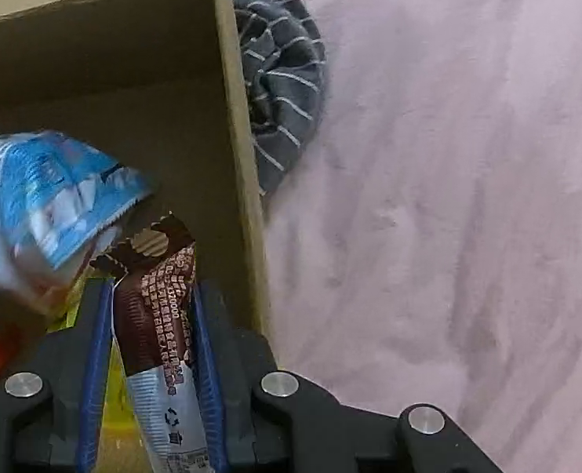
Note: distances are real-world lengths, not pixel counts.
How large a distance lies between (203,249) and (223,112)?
0.237 ft

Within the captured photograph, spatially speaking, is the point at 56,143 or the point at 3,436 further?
the point at 56,143

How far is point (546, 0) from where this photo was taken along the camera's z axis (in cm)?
30.9

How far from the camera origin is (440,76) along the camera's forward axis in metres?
0.29

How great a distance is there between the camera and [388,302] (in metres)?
0.25

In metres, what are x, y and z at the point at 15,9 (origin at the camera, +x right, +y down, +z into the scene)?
(-0.103, -0.087, 0.148)

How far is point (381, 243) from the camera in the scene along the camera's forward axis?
261 mm

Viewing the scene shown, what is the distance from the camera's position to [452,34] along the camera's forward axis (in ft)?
0.97

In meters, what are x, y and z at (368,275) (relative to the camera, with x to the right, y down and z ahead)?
(0.042, 0.021, 0.257)

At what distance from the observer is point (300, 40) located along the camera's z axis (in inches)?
10.31

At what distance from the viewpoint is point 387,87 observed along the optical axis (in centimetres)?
28.9

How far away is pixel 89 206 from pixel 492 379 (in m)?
0.21

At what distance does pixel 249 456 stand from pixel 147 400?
0.04 meters

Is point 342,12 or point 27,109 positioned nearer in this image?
point 27,109

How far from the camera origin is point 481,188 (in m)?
0.27

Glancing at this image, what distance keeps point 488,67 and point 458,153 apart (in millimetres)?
69

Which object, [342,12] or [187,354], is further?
[342,12]
